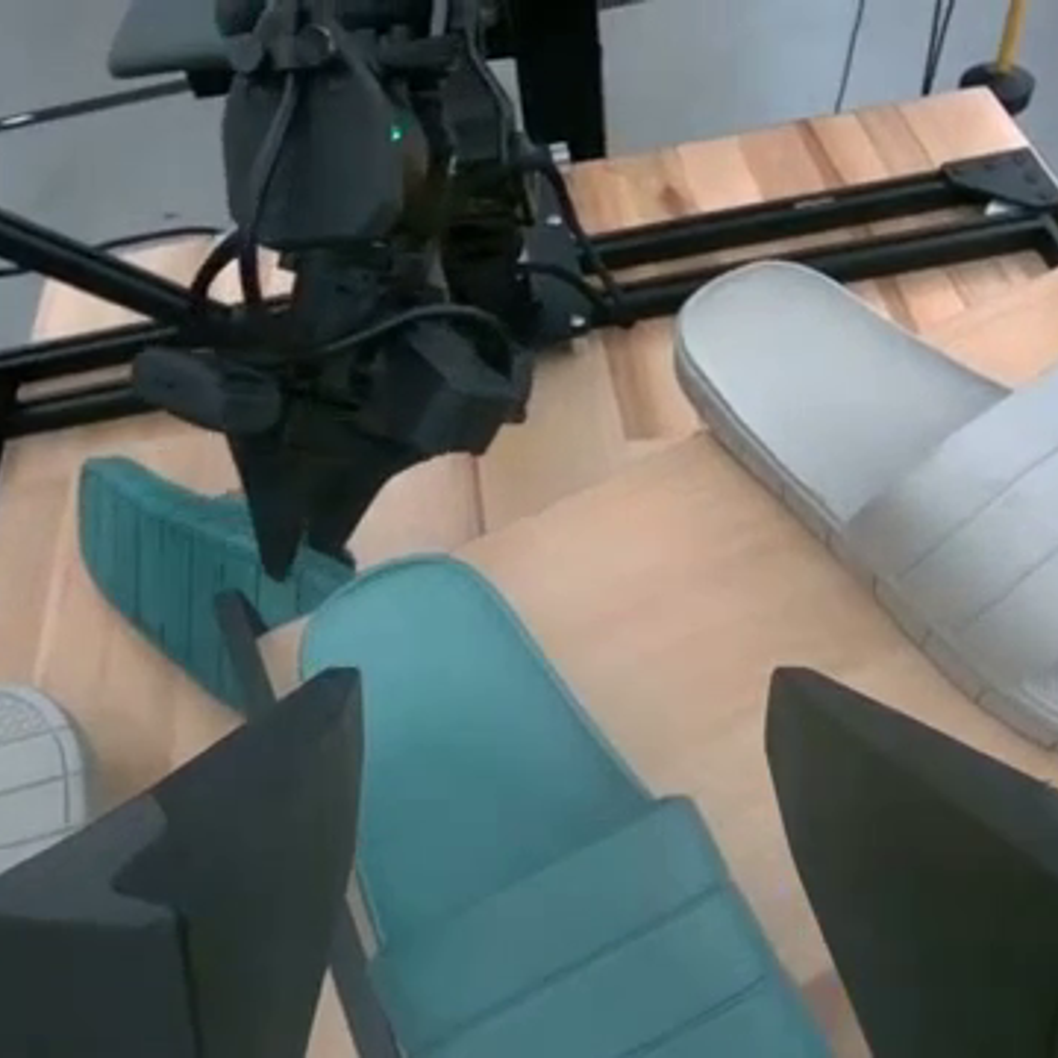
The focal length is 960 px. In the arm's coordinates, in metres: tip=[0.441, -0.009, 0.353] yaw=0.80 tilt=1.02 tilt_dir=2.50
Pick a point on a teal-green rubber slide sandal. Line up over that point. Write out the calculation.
Teal-green rubber slide sandal: pixel (559, 912)
Spot straight below the gripper: (656, 992)
Error right in the image ≈ -0.022 m
Error up in the image ≈ 0.017 m
Image right, in the arm's axes = (cos(yaw), sin(yaw)) = (cos(0.80), sin(0.80)) = (0.697, 0.717)
Image up, in the arm's axes = (-sin(yaw), cos(yaw)) = (-0.717, 0.697)
Move = error right × image right + error up × image up = -0.022 × (0.697, 0.717) + 0.017 × (-0.717, 0.697) = (-0.028, -0.004) m
New position = tip + move = (0.441, -0.009) + (-0.028, -0.004) = (0.413, -0.013) m
Length of the move = √((-0.028)² + (-0.004)²) = 0.028 m
Lined up before the move (within 0.02 m)? 0.028 ≥ 0.02, so no
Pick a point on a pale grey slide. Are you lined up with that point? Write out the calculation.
Pale grey slide: pixel (1021, 509)
Spot straight below the gripper: (656, 992)
Error right in the image ≈ 0.125 m
Error up in the image ≈ 0.133 m
Image right, in the arm's axes = (cos(yaw), sin(yaw)) = (cos(0.80), sin(0.80)) = (0.697, 0.717)
Image up, in the arm's axes = (-sin(yaw), cos(yaw)) = (-0.717, 0.697)
Move = error right × image right + error up × image up = 0.125 × (0.697, 0.717) + 0.133 × (-0.717, 0.697) = (-0.008, 0.182) m
New position = tip + move = (0.441, -0.009) + (-0.008, 0.182) = (0.433, 0.173) m
Length of the move = √((-0.008)² + 0.182²) = 0.182 m
Lined up (within 0.02 m)? 0.182 ≥ 0.02, so no
